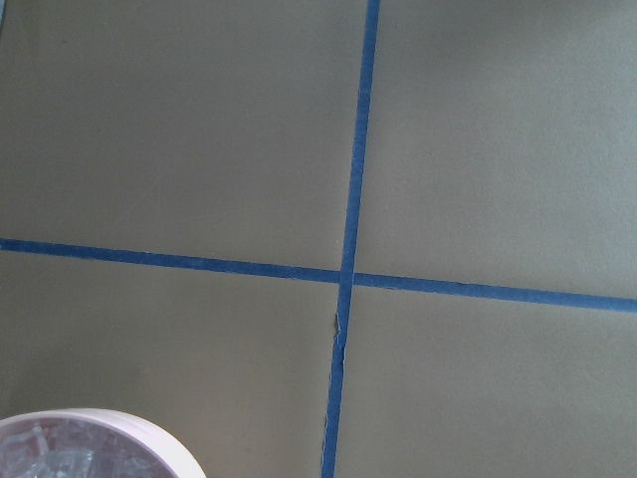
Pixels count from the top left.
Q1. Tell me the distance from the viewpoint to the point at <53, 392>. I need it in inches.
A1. The camera is 14.5 in from the point at <53, 392>.

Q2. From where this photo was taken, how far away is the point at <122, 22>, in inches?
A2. Its depth is about 15.6 in.

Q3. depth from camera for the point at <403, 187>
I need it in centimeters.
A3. The point at <403, 187> sits about 36.9 cm away.

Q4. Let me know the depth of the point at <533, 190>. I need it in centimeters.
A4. Somewhere near 36.3 cm.

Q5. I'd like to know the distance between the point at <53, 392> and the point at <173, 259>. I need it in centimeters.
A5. I'd say 14.3 cm.

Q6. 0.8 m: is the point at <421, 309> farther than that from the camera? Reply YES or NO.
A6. NO

